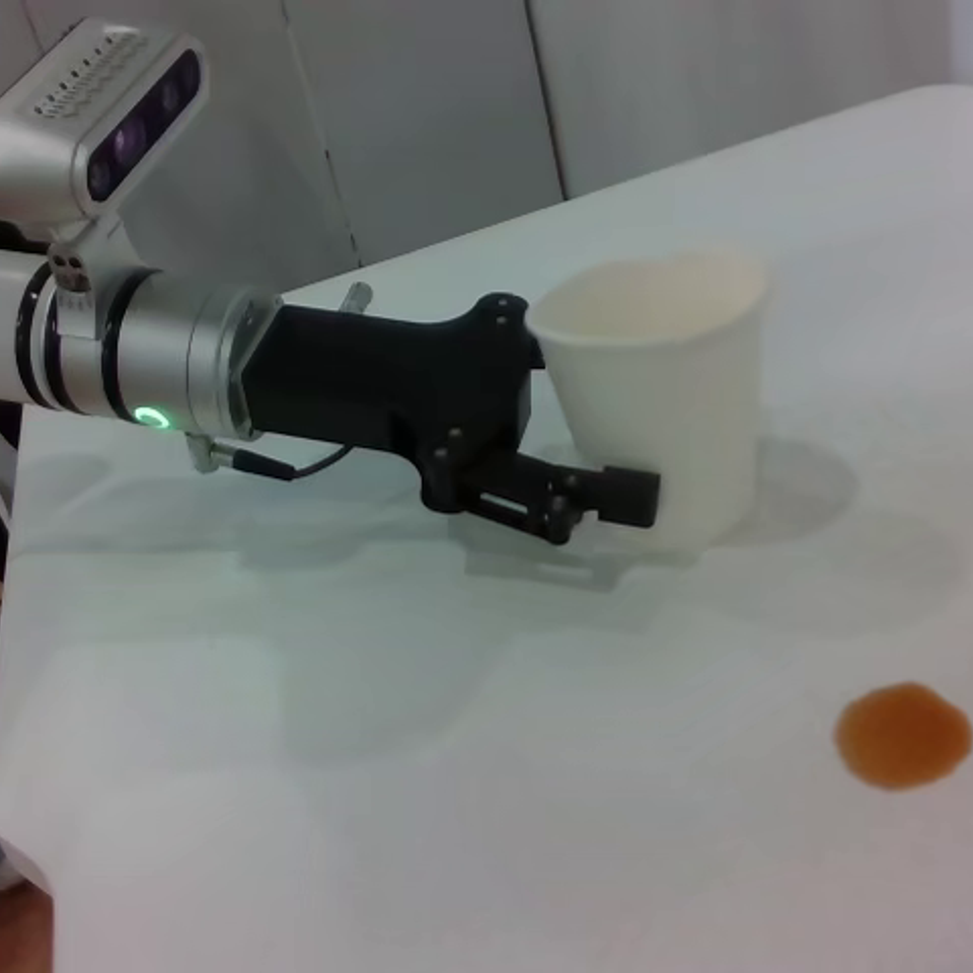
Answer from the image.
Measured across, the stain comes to 33mm.
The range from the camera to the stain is 315mm.
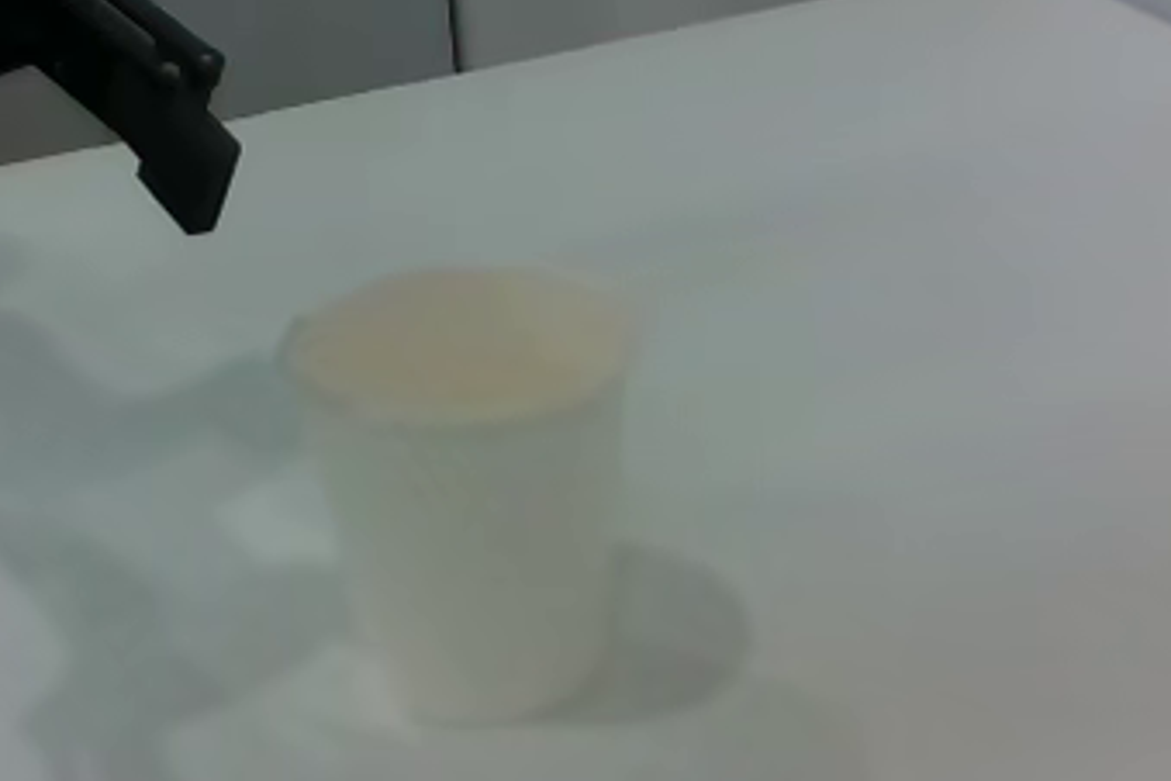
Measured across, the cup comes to 62mm.
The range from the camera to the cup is 412mm.
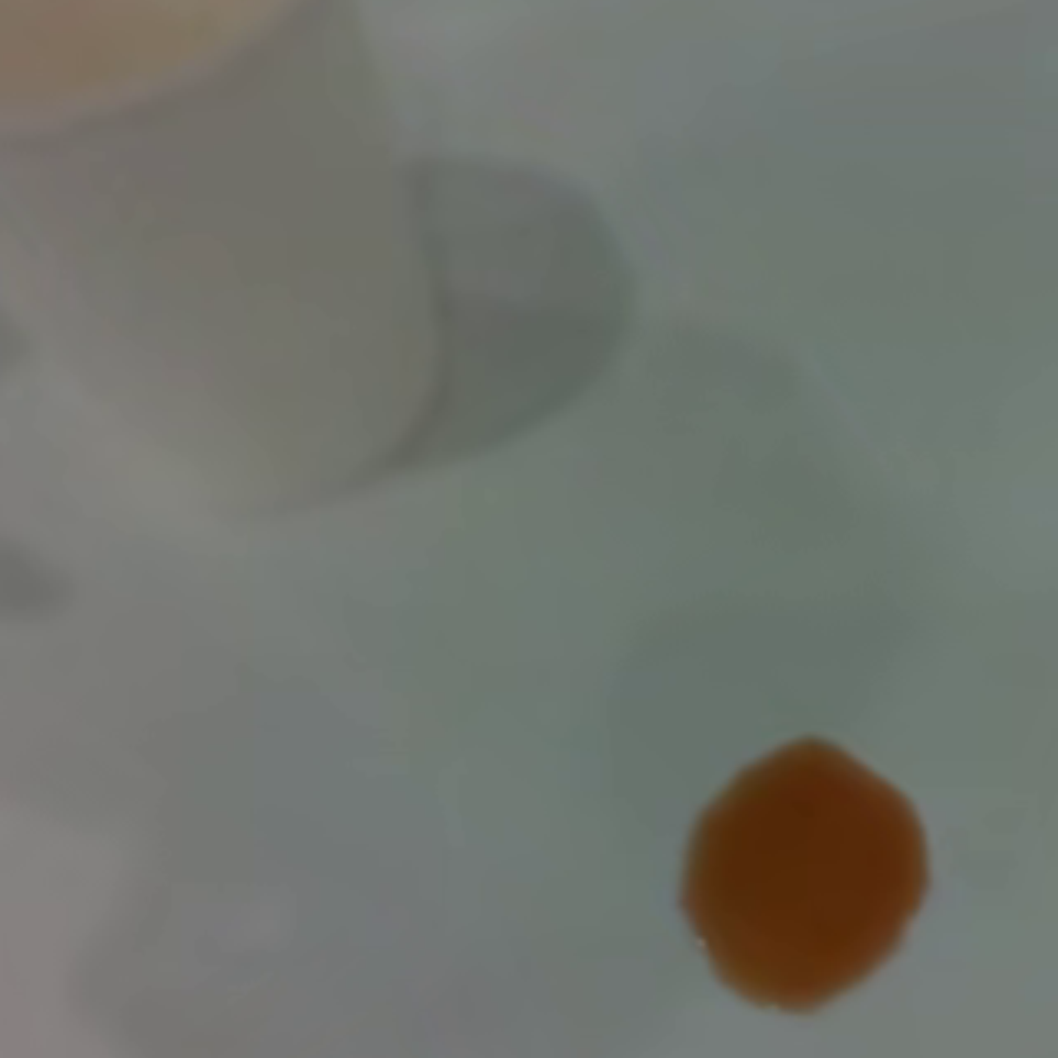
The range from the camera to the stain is 262mm.
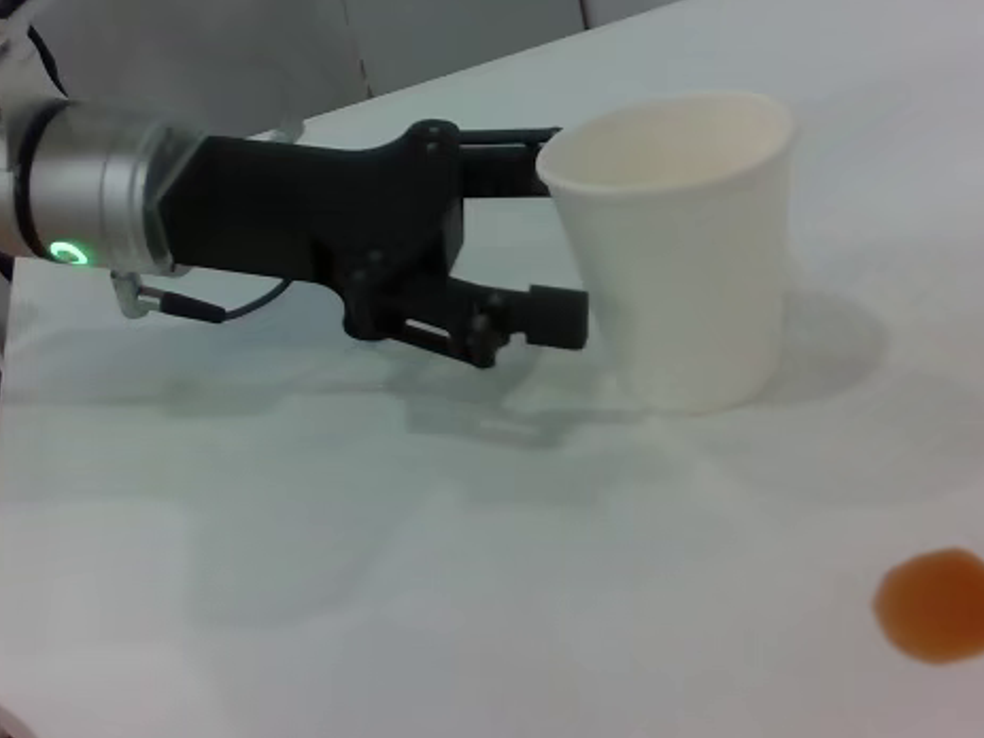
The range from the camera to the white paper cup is 363mm.
